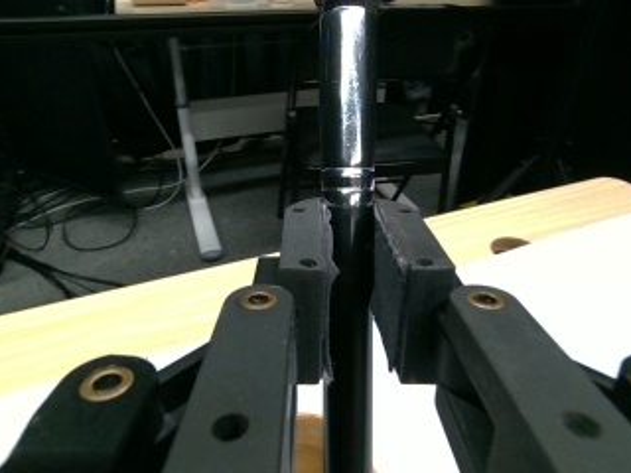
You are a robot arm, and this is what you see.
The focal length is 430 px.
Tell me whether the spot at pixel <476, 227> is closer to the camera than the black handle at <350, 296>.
nope

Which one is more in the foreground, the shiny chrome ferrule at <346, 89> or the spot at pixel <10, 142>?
shiny chrome ferrule at <346, 89>

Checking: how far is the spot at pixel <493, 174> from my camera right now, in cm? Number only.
136.1

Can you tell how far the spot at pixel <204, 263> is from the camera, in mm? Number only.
1385

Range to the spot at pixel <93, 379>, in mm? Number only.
61

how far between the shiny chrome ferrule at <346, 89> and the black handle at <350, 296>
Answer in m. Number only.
0.049

